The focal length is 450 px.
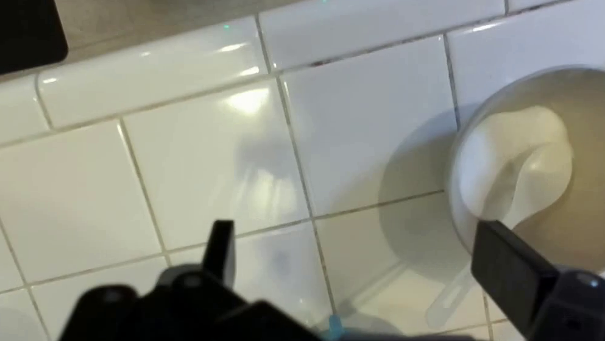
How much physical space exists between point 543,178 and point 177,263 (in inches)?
10.16

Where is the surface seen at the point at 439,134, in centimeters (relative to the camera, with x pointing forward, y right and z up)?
(31.4, 9.3, 2.4)

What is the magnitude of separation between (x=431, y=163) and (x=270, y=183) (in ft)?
0.372

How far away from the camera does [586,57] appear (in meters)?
0.307

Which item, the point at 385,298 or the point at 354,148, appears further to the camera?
the point at 385,298

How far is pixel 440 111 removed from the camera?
31.1cm

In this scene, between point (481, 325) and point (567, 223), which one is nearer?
point (567, 223)

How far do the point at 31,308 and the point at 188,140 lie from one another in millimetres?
184

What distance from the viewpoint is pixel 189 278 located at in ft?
0.369

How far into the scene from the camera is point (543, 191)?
0.980 ft

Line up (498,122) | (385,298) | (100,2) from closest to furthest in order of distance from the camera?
(498,122), (385,298), (100,2)

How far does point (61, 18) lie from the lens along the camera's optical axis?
119.9 centimetres

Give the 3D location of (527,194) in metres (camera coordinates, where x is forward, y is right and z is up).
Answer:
(0.296, 0.143, -0.016)

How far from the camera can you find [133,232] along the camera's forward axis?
322 mm

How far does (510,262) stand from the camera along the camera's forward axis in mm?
140

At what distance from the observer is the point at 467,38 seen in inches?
11.87

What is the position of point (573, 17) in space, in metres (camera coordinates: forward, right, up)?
(0.301, 0.172, 0.097)

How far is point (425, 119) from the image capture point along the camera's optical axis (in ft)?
1.023

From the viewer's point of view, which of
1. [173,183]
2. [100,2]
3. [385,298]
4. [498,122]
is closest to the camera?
[498,122]

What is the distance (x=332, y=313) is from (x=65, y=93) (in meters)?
0.251

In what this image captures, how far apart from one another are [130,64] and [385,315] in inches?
10.23

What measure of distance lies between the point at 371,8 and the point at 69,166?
0.772 feet

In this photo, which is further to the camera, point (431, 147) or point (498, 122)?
point (431, 147)
